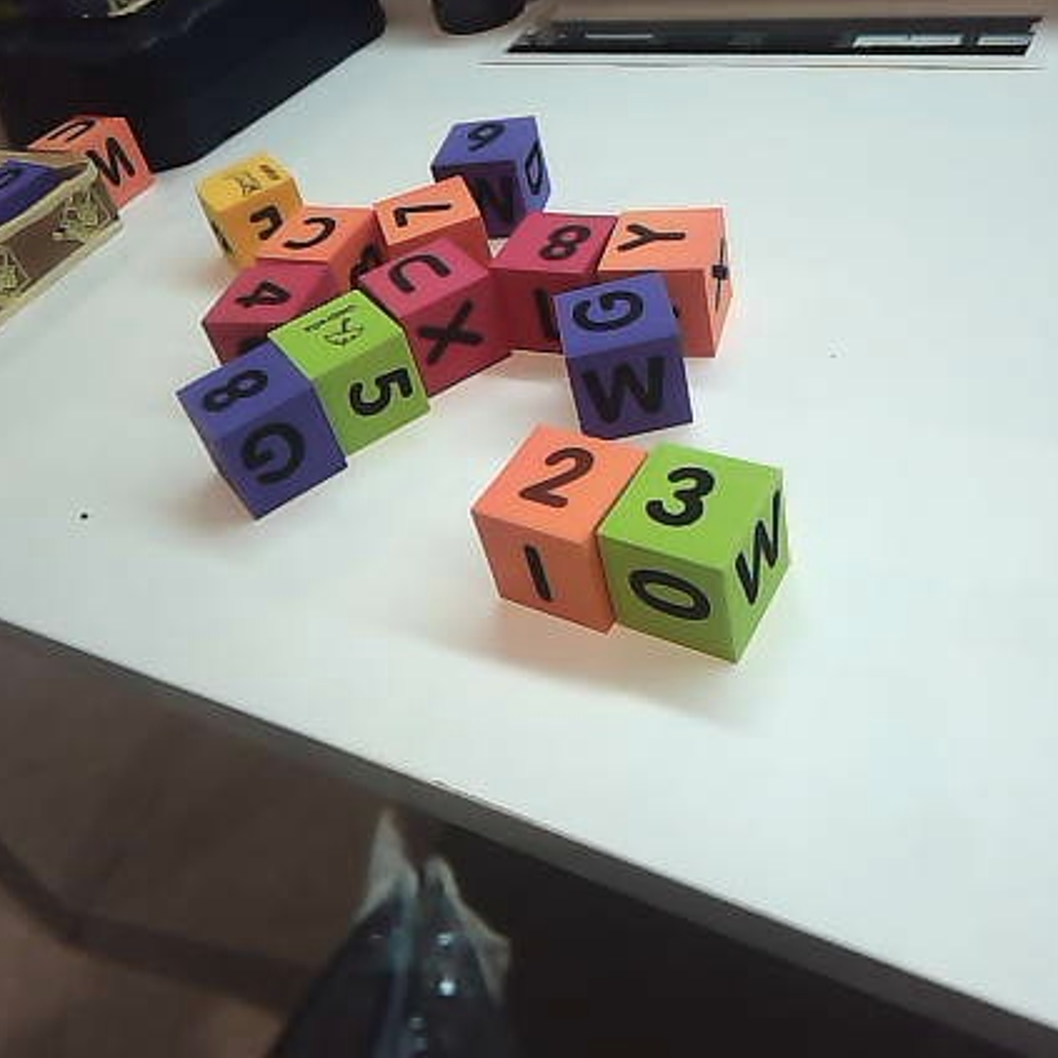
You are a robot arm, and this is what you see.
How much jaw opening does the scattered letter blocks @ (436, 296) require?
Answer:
5 centimetres
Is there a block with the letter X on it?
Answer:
Yes, one of the blocks has an X on its side.
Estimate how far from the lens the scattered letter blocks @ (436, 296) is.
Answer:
54 centimetres
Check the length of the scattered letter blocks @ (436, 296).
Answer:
7 centimetres
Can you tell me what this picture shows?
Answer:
Colourful cubes marked with letters and numbers are scattered on a white table, with part of a patterned box and a dark object near the top left.
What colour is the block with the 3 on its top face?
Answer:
Lime green
